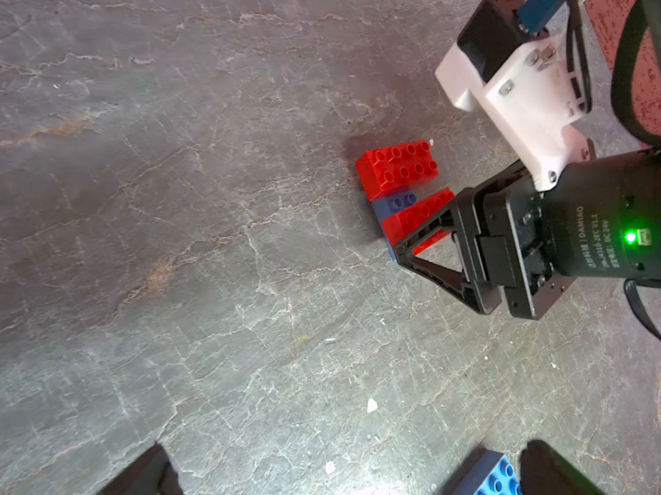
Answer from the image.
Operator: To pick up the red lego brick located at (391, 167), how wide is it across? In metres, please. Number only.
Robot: 0.030
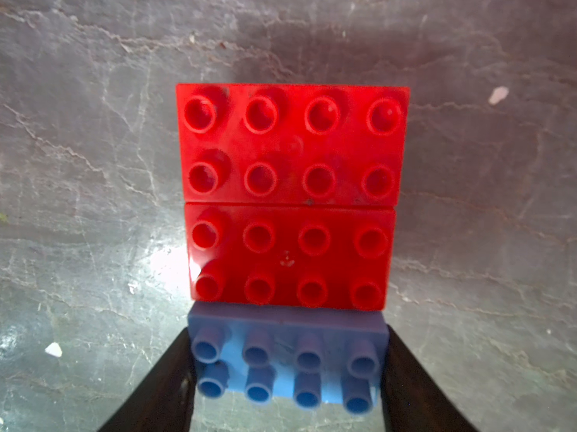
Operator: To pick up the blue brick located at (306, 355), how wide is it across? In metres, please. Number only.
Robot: 0.031
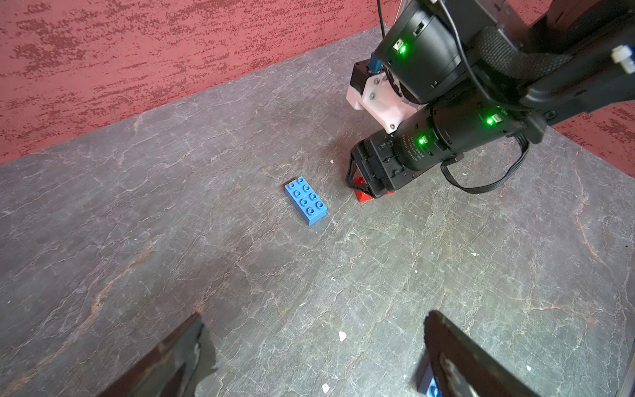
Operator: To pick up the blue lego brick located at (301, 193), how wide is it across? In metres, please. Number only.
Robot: 0.035
